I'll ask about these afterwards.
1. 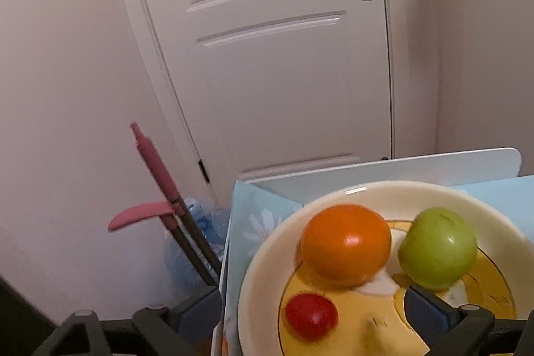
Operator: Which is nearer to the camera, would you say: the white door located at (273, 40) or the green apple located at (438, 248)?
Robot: The green apple
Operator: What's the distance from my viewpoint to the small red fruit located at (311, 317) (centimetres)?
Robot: 19 centimeters
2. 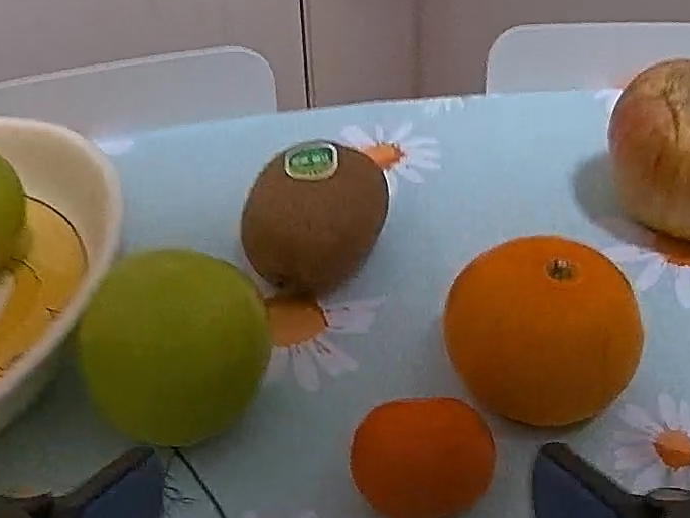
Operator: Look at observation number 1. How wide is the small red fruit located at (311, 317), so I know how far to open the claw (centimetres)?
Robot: 3 centimeters
